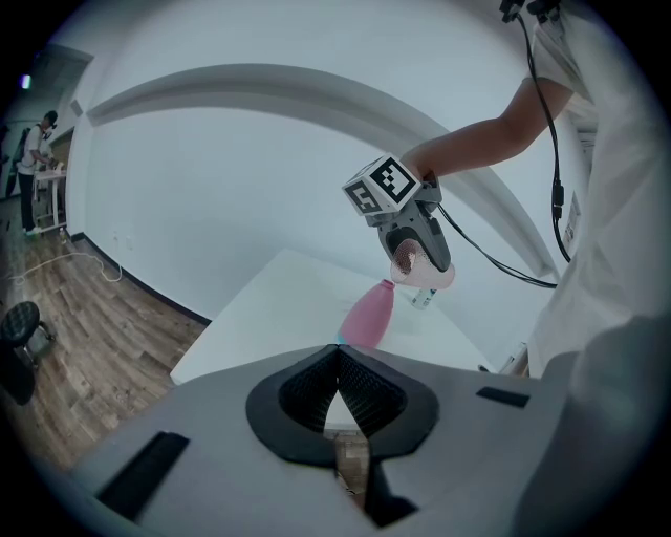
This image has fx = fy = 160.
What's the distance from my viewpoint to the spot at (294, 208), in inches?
Approximately 26.5 inches
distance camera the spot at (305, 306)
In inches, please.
Approximately 14.6 inches
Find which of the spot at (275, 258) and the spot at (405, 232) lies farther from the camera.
The spot at (275, 258)
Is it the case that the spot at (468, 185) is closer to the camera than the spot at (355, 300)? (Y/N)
N
